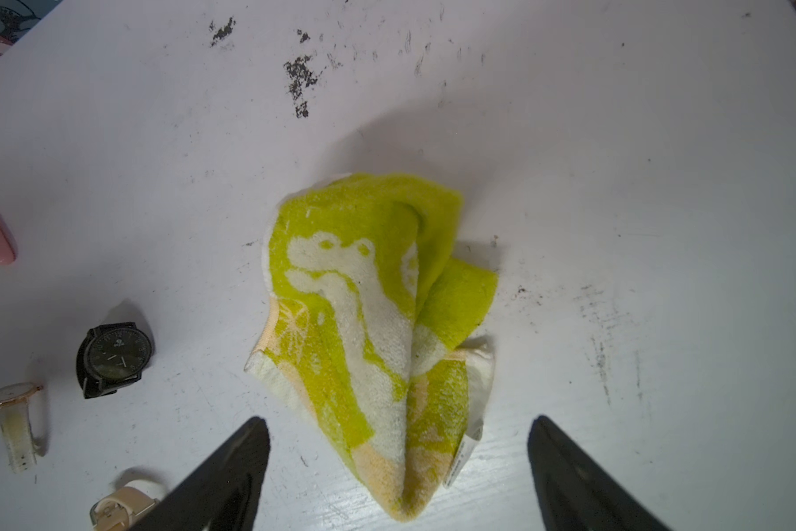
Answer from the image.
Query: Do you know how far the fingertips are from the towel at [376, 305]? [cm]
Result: 6.0 cm
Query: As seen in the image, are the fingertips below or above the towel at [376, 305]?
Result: below
